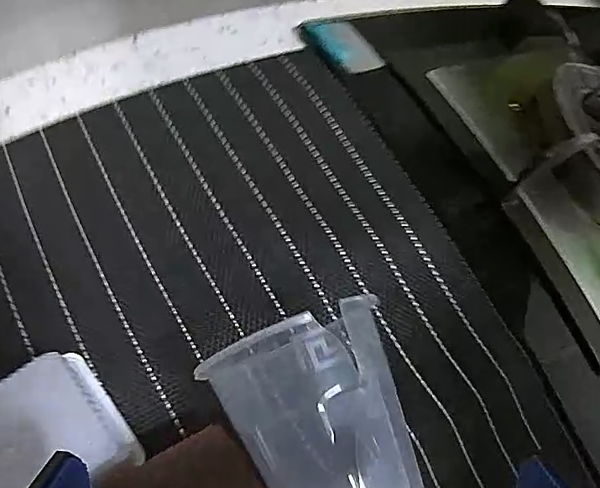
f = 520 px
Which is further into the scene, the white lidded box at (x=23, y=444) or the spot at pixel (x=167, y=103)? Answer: The spot at pixel (x=167, y=103)
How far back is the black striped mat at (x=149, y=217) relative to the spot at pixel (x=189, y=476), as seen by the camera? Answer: 7.0 centimeters
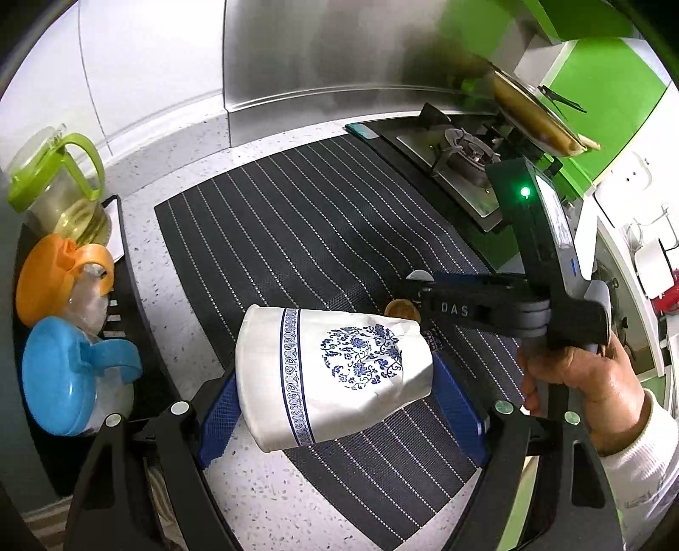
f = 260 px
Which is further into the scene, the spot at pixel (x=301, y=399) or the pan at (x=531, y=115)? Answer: The pan at (x=531, y=115)
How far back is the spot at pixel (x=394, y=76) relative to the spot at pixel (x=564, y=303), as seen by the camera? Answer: 25.6 centimeters
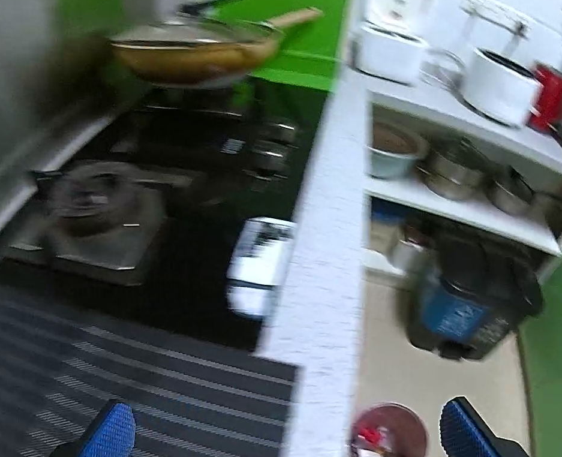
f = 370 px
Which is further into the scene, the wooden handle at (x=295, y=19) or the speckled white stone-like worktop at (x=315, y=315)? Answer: The wooden handle
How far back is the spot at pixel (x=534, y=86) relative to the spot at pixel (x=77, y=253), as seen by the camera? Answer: 45.6 centimeters
